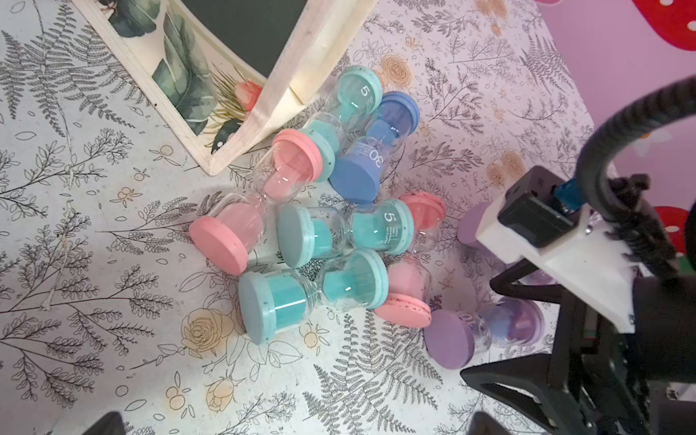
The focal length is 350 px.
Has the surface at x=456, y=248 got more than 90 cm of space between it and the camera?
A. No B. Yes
A. No
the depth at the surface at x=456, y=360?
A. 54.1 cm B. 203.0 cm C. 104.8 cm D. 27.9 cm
D. 27.9 cm
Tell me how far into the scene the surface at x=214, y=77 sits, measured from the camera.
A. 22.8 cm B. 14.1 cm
A. 22.8 cm
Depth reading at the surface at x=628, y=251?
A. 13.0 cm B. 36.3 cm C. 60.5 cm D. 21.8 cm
D. 21.8 cm
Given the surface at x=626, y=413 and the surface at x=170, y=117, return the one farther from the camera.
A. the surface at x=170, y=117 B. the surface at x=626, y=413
A. the surface at x=170, y=117
